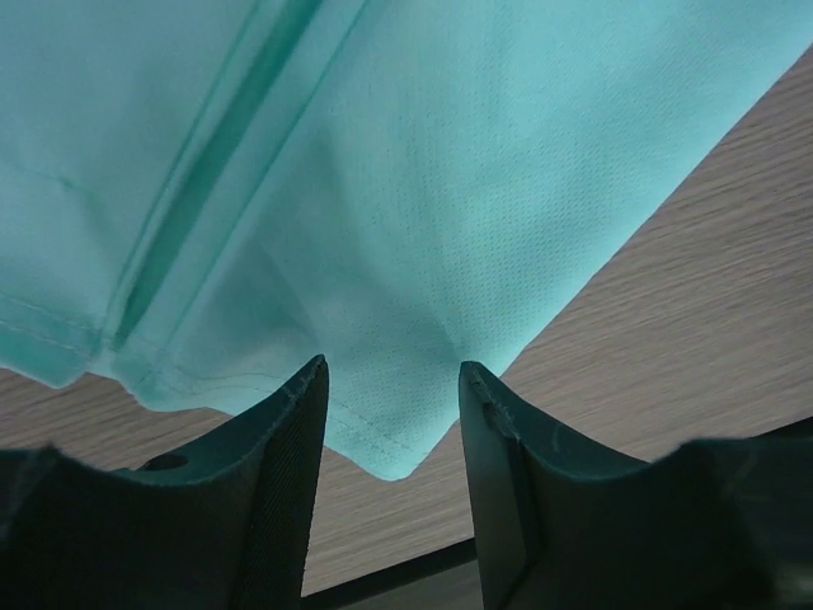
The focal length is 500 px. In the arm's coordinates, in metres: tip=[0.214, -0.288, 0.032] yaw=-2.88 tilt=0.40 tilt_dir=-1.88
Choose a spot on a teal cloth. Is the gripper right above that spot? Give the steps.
Teal cloth: pixel (249, 187)
Going straight down, the gripper lands at: (390, 351)
Offset right in the image ~ -0.035 m
Offset up in the image ~ 0.053 m
Image right, in the arm's axes = (cos(yaw), sin(yaw)) = (cos(-2.88), sin(-2.88)) = (-0.966, -0.259)
Image up, in the arm's axes = (-sin(yaw), cos(yaw)) = (0.259, -0.966)
Move = offset right * image right + offset up * image up = -0.035 * (-0.966, -0.259) + 0.053 * (0.259, -0.966) = (0.048, -0.042) m
Goal = tip + move = (0.214, -0.288) + (0.048, -0.042) = (0.262, -0.330) m
Distance to move = sqrt(0.048**2 + (-0.042)**2) = 0.064 m
Lined up (within 0.02 m)? 0.064 >= 0.02, so no
